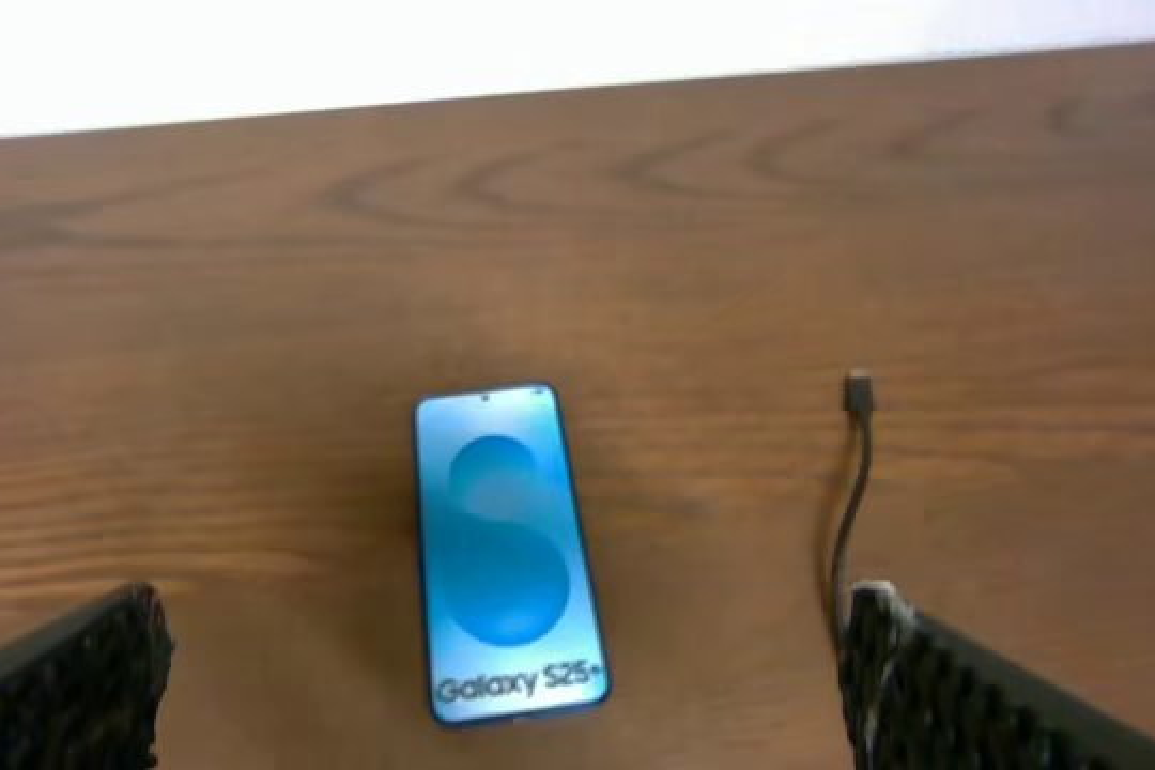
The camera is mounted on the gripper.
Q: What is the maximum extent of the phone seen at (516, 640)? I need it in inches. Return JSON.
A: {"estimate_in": 6.0}
